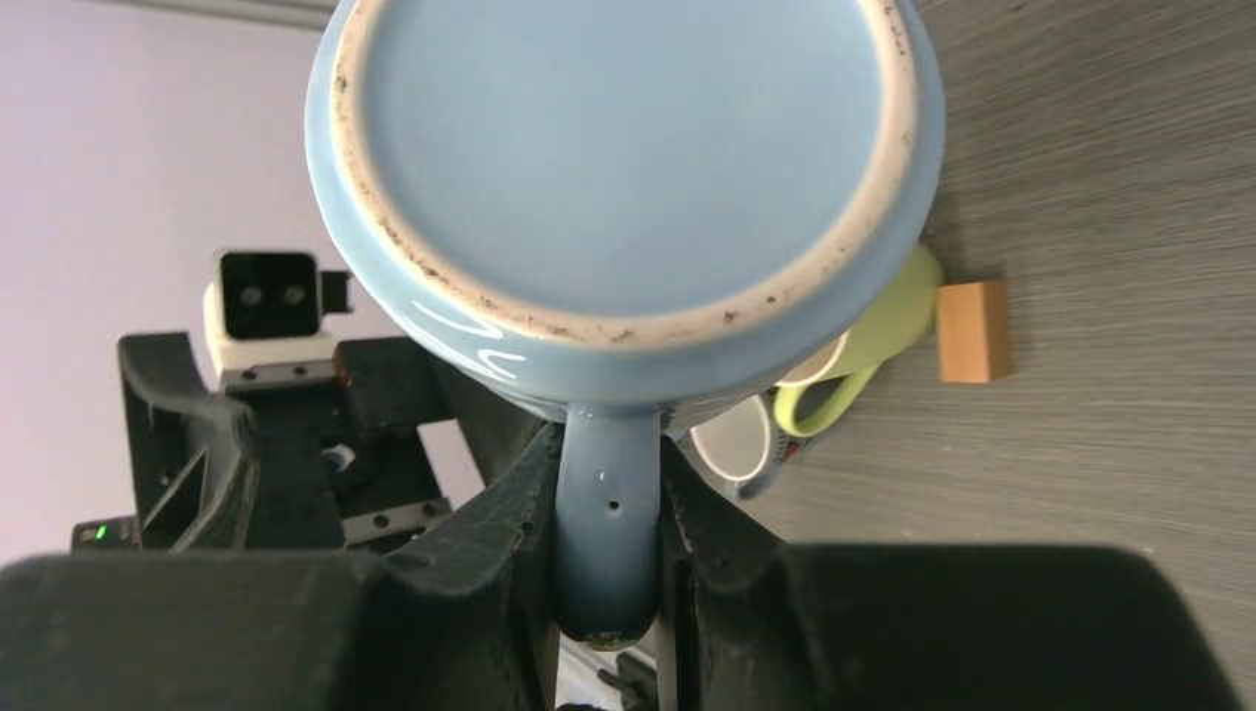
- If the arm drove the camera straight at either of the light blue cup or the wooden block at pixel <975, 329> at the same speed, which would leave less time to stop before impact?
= the light blue cup
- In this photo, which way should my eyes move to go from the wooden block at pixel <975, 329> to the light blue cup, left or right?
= left
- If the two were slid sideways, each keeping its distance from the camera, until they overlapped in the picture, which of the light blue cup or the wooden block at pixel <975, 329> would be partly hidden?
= the wooden block
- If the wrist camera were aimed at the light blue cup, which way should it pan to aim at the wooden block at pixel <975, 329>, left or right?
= right
